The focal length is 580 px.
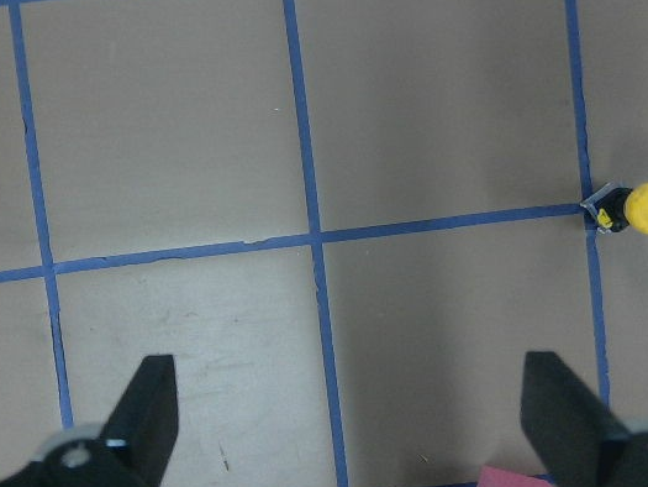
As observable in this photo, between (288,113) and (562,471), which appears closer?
(562,471)

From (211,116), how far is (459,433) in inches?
13.88

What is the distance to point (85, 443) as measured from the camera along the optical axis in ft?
0.338

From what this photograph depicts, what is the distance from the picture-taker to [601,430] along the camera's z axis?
4.33 inches

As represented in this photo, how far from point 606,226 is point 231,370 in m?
0.338

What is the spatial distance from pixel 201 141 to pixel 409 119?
0.181 meters

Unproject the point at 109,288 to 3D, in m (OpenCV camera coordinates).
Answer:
(-0.189, 0.040, 0.505)

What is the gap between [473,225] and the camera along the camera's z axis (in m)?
0.505

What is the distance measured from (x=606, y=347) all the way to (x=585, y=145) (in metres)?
0.178

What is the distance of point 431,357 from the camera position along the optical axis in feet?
1.684

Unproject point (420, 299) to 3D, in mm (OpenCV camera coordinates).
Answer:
(84, 49, 509)

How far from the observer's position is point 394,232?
50.5cm

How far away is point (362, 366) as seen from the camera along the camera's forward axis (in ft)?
1.683

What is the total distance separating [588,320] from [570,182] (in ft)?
0.400

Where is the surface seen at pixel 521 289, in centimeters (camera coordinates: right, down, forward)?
(17.2, 4.0, 51.0)

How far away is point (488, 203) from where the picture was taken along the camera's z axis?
1.654 feet

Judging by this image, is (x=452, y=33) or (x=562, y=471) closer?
(x=562, y=471)

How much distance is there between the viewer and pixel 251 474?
518 mm

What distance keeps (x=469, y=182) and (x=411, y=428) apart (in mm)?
222

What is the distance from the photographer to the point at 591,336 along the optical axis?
514 millimetres

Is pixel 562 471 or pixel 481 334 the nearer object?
pixel 562 471
